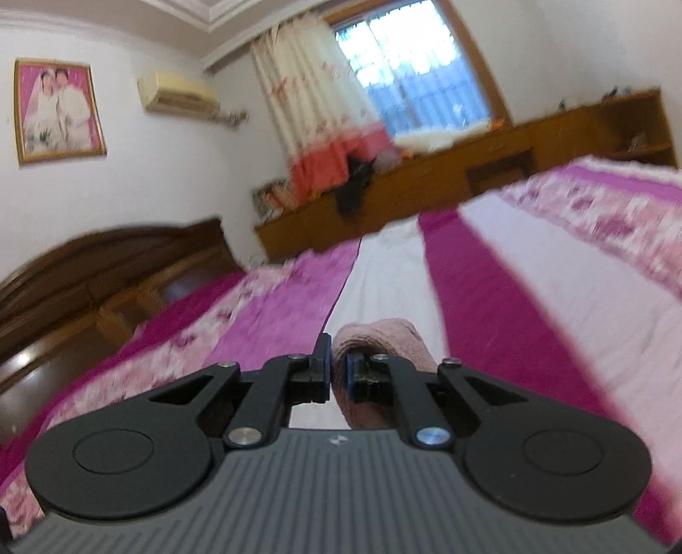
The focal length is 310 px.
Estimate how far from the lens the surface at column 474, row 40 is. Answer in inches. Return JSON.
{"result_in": 82.9}
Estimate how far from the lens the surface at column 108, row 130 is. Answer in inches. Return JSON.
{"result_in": 53.3}
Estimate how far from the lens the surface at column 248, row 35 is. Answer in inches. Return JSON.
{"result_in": 92.5}
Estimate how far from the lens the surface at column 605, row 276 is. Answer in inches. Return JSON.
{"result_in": 16.8}
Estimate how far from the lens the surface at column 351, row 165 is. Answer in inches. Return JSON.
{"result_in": 95.8}
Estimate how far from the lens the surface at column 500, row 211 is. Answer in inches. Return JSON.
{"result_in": 42.8}
